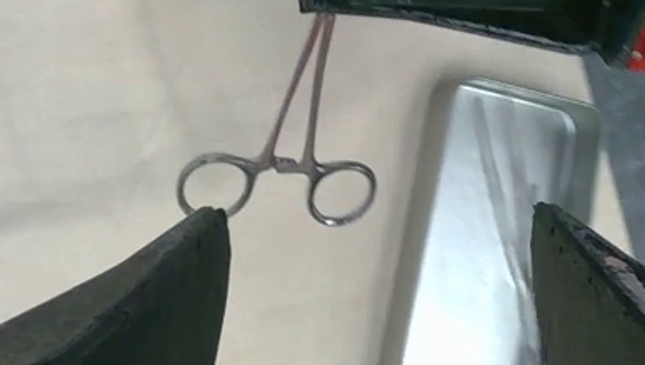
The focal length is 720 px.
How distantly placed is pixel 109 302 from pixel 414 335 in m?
0.281

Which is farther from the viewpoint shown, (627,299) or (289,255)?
(289,255)

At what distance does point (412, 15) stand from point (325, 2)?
0.024m

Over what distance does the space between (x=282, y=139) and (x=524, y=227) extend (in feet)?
0.445

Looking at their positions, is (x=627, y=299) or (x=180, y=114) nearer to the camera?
(x=627, y=299)

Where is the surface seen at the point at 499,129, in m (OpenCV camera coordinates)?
(0.092, -0.028, 0.368)

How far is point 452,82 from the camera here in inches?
13.79

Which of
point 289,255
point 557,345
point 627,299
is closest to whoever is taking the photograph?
point 627,299

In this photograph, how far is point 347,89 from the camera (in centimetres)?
34.9

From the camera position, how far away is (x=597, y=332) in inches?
3.97

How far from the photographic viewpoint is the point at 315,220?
348 mm

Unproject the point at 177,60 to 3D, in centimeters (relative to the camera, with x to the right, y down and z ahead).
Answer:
(-6.5, -5.5, 33.0)

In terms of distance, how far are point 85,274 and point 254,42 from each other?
0.416 ft

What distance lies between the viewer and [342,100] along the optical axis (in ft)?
1.142

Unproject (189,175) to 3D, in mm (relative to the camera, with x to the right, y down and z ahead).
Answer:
(-59, -4, 333)

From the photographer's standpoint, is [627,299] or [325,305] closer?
[627,299]

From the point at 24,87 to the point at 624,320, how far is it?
0.286m

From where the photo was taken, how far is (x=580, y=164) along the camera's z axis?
373 mm

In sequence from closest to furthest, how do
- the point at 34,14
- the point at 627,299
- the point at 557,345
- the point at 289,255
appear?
the point at 627,299
the point at 557,345
the point at 34,14
the point at 289,255

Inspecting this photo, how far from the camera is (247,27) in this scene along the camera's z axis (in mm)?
337

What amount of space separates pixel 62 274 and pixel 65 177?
41 mm

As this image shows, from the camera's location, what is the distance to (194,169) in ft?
1.093

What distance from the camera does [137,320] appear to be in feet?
0.318
